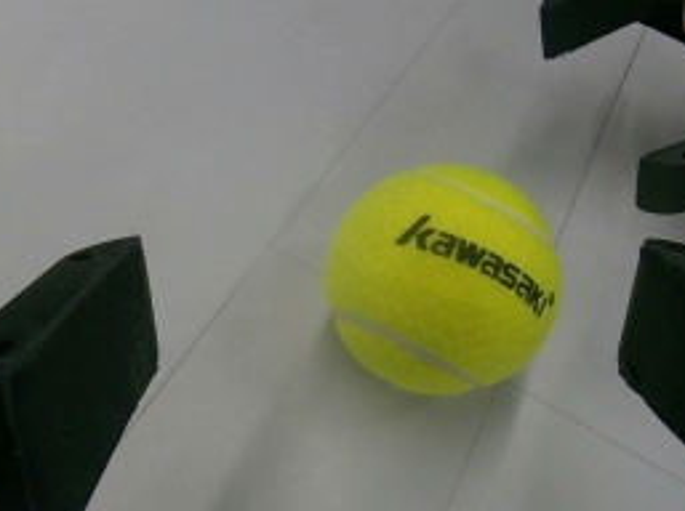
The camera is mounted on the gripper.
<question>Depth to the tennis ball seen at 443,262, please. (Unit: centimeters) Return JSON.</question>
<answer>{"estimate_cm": 13.9}</answer>
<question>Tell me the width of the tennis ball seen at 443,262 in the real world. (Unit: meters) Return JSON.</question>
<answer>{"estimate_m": 0.060}</answer>
